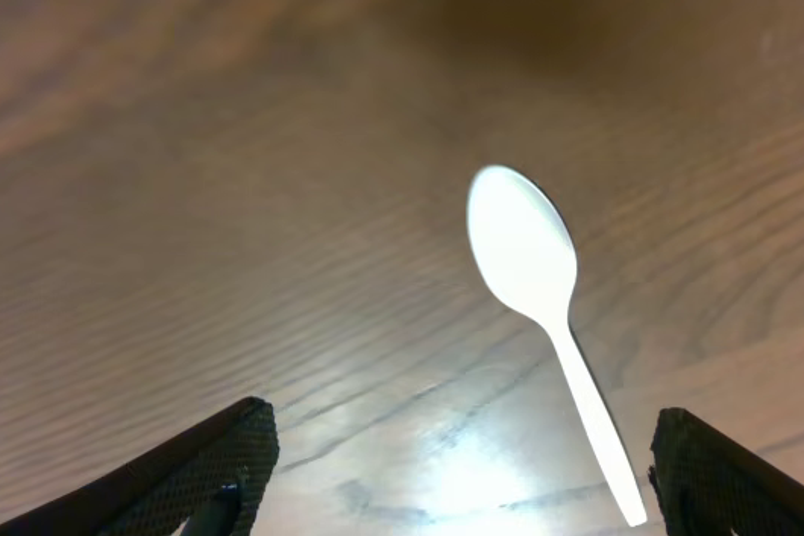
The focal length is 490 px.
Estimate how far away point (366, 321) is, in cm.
20.2
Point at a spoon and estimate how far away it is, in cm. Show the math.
Location: (521, 242)
Opposite edges: (482, 169), (630, 465)
Size in pixels = √((630 - 482)² + (465 - 169)²) = 331 px
Physical size ≈ 14.3 cm
Distance = focal length · physical size / size in pixels = 490 · 14.3 / 331 = 21.2 cm
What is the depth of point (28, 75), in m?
0.18
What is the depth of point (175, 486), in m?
0.07
